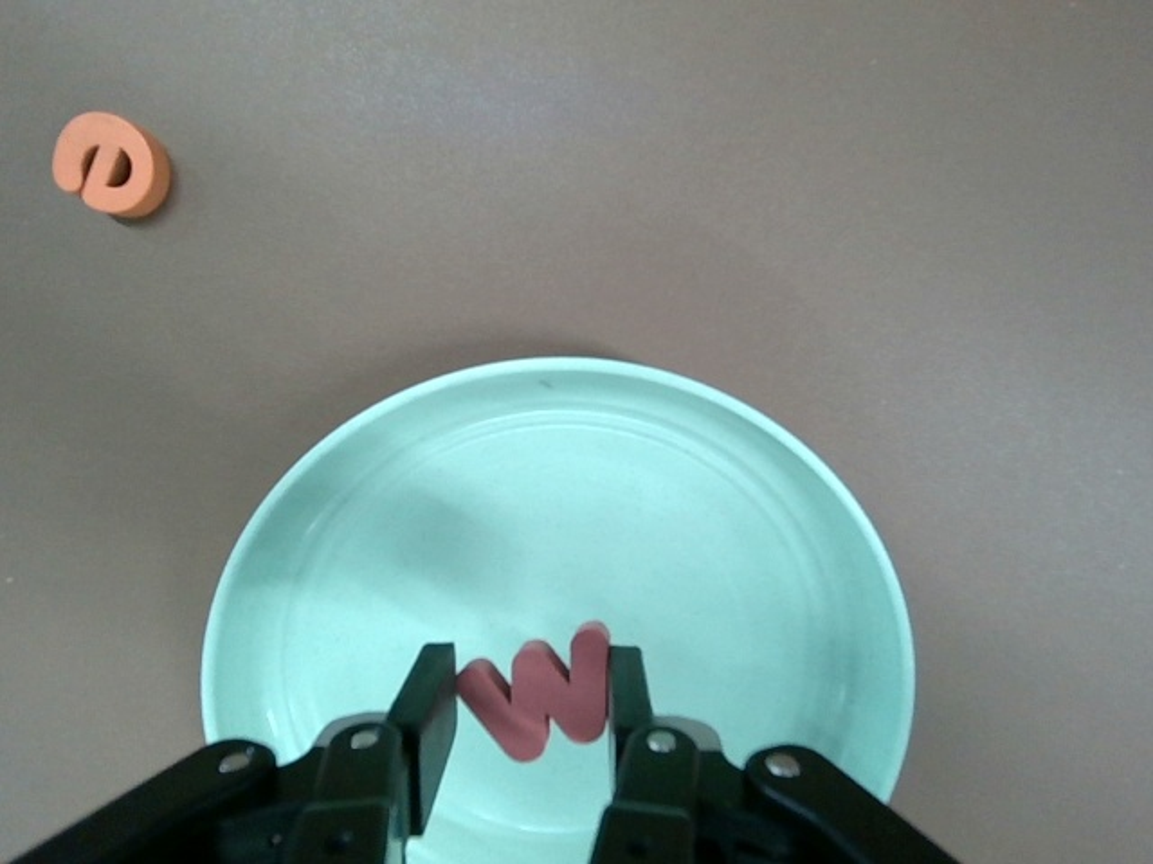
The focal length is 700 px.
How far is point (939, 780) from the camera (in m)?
0.230
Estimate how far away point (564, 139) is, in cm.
19.2
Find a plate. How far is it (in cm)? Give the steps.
Pixel: (514, 503)
Opposite edges: (237, 547), (900, 588)
Apparent span = √((900 − 237)² + (588 − 547)²) = 664 px
Physical span ≈ 17.8 cm
Distance from the camera = focal length × physical span ÷ apparent span = 700 × 17.8 ÷ 664 = 18.8 cm
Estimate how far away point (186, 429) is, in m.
0.204
